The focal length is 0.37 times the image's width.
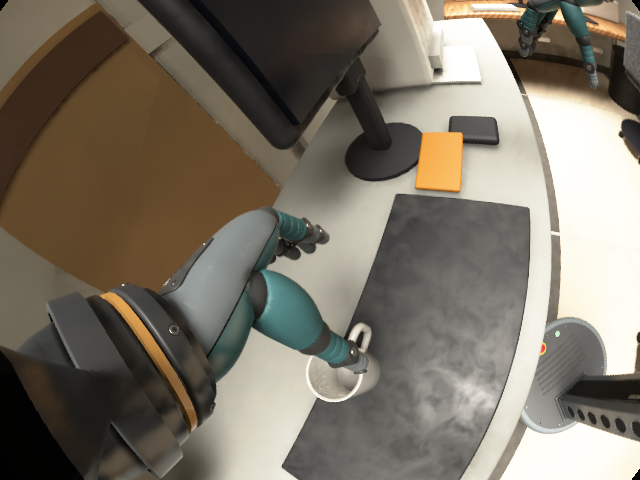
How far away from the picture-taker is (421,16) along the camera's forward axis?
1.756 feet

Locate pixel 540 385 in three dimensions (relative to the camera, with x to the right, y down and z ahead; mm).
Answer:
(758, 500, 446)

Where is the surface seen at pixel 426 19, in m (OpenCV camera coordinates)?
(0.437, -0.904, 0.599)

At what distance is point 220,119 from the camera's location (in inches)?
41.23

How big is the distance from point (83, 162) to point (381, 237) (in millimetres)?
999

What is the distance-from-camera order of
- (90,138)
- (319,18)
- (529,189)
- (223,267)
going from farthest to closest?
(90,138) > (529,189) > (319,18) > (223,267)

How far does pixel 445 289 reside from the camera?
33.4cm

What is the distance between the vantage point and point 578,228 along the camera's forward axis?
712 millimetres

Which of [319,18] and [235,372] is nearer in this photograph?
[319,18]

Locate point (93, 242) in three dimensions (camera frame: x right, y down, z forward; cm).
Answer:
(-83.0, 0.9, 58.7)

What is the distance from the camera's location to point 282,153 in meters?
1.429

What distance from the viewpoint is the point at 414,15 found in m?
0.463

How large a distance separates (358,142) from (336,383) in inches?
22.89

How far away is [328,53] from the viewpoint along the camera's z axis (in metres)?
0.294

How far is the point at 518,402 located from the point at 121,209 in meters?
1.187

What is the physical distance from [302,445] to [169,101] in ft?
3.868

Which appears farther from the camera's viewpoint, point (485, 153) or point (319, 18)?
point (485, 153)

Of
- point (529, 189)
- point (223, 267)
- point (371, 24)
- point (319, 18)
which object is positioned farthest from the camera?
point (371, 24)

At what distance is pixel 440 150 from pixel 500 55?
70.9cm

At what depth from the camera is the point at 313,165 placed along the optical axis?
68.9cm

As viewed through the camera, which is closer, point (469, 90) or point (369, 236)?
point (369, 236)

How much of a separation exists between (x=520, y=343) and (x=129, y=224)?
1148 mm

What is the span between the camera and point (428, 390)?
0.271 meters
